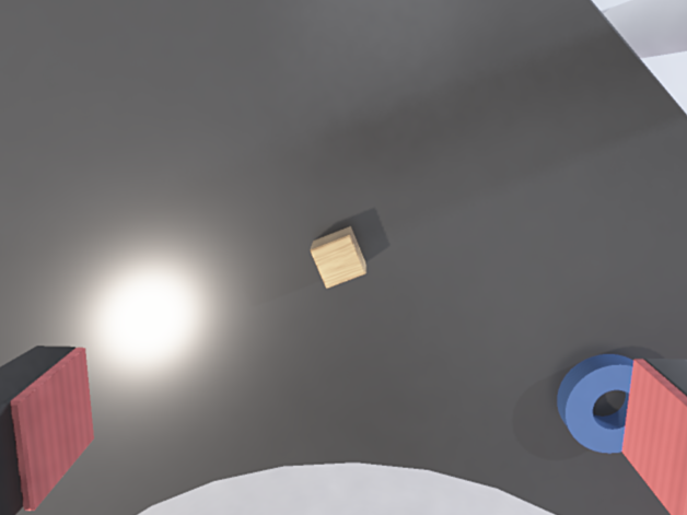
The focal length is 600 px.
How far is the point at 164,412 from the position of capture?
46.7cm

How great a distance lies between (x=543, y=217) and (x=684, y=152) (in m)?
0.102

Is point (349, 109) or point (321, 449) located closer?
point (349, 109)

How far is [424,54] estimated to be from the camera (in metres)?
0.396

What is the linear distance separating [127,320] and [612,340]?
1.184ft

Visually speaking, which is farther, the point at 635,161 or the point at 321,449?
the point at 321,449

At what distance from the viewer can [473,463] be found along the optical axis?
0.471 m

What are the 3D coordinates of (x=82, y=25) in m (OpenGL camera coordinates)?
(-0.173, 0.154, -0.397)

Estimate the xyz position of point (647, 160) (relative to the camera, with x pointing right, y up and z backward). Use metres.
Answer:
(0.208, 0.067, -0.409)

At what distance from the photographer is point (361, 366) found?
453 mm

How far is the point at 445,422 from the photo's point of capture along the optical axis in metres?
0.463

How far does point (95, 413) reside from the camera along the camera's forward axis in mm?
468

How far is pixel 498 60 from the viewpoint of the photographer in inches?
15.58

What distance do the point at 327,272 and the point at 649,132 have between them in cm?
23.8

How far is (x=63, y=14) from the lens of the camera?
395 mm

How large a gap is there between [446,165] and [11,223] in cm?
31.4

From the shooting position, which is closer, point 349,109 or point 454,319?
point 349,109
